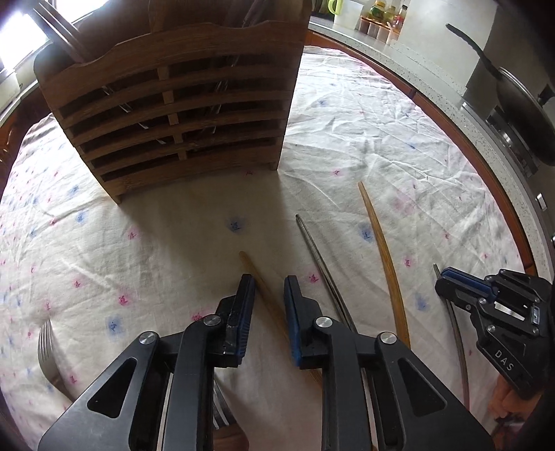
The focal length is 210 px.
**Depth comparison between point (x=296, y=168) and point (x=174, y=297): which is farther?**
point (x=296, y=168)

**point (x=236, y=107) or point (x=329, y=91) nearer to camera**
point (x=236, y=107)

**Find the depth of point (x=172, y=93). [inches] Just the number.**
3.5

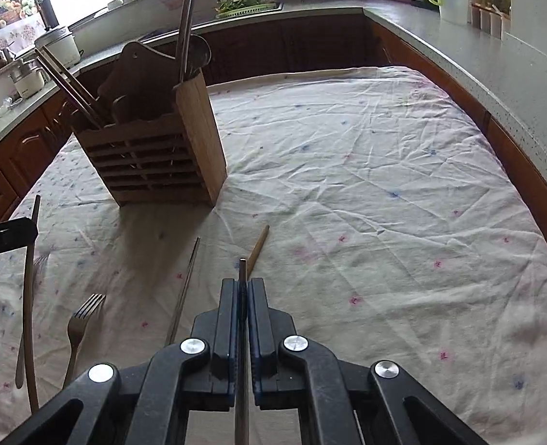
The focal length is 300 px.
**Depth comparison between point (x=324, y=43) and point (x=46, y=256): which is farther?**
point (x=324, y=43)

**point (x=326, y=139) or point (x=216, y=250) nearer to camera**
point (x=216, y=250)

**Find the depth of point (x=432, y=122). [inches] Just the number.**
14.8

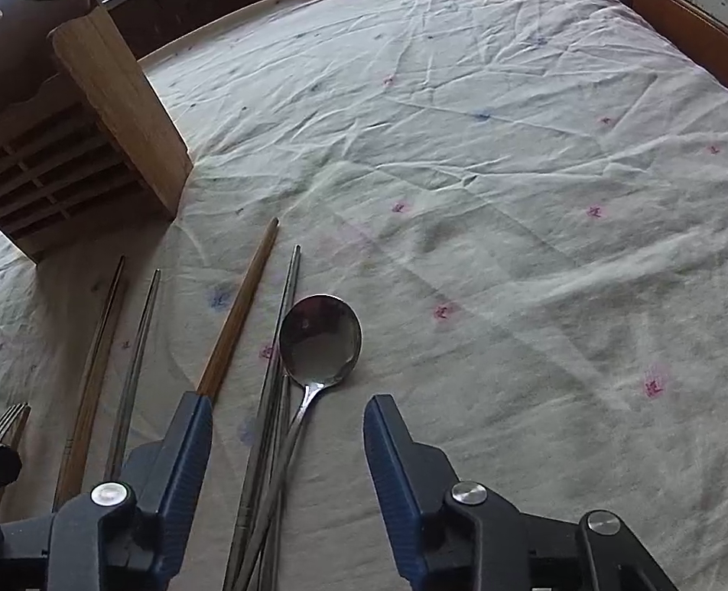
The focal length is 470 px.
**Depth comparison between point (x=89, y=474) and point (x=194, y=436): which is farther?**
point (x=89, y=474)

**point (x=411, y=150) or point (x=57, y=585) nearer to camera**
point (x=57, y=585)

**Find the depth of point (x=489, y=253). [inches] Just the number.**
7.6

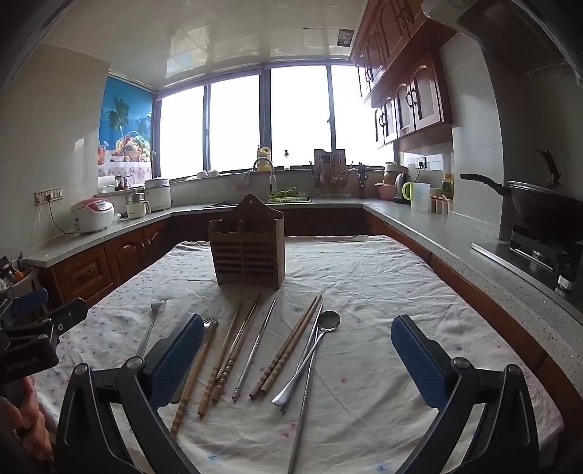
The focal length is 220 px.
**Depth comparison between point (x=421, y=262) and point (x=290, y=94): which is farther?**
point (x=290, y=94)

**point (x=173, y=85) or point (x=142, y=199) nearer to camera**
point (x=142, y=199)

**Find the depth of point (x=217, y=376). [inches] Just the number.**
8.8

